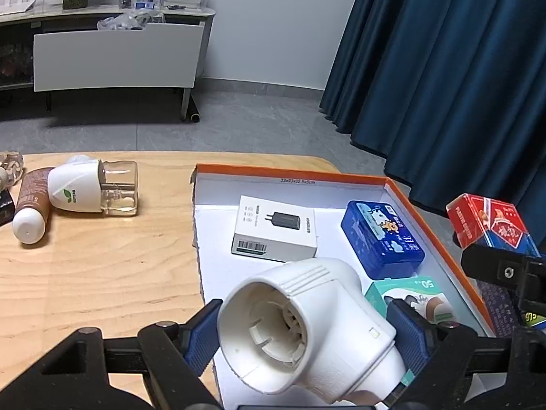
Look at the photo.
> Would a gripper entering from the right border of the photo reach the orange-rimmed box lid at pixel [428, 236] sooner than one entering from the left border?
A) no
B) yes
B
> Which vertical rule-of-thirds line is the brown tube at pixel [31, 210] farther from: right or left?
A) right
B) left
A
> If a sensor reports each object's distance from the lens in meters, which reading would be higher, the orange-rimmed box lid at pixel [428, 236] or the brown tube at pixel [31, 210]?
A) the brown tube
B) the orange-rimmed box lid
B
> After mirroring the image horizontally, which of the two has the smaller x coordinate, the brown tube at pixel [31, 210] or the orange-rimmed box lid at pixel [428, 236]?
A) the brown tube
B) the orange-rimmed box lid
B
